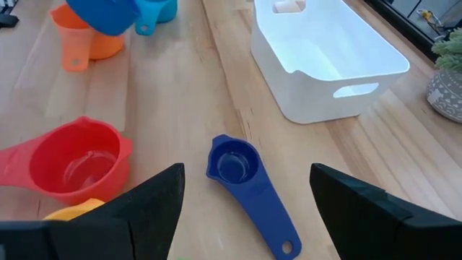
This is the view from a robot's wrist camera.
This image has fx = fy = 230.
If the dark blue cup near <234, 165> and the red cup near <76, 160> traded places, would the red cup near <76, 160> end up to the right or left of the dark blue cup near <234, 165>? right
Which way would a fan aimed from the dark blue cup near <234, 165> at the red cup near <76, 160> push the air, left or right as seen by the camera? left
